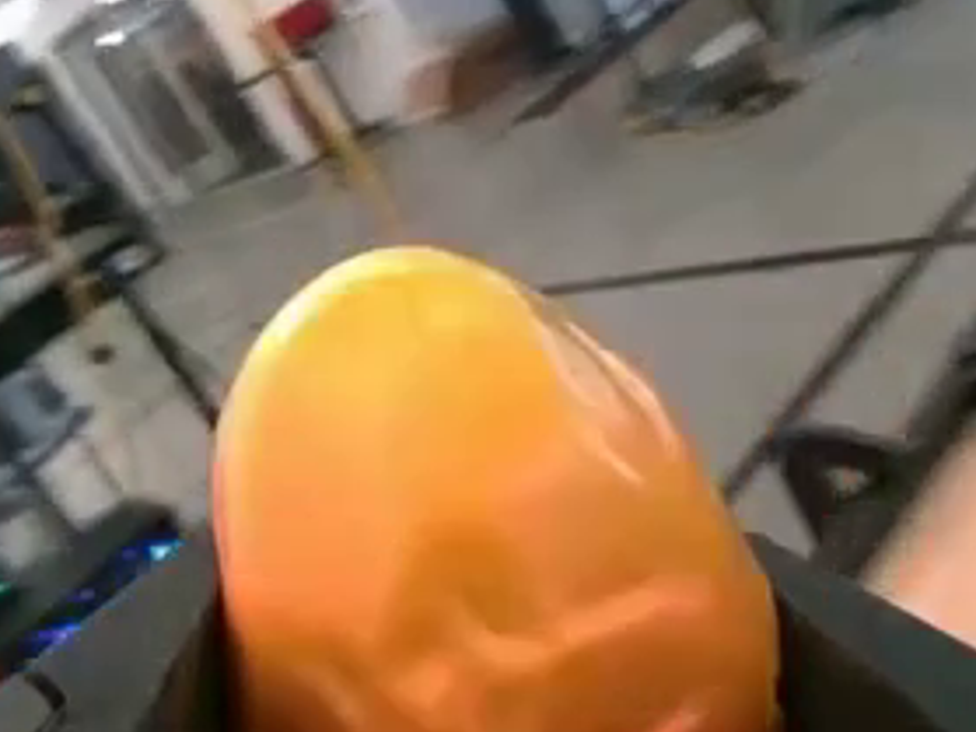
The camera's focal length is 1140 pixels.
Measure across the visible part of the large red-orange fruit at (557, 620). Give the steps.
Actual span ≈ 4.2 cm
Endpoints: (228, 628), (770, 615)
Span in pixels = √((770 - 228)² + (628 - 615)²) = 542 px
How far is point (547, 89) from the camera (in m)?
6.295
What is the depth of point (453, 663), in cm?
8.0
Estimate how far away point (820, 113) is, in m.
3.842
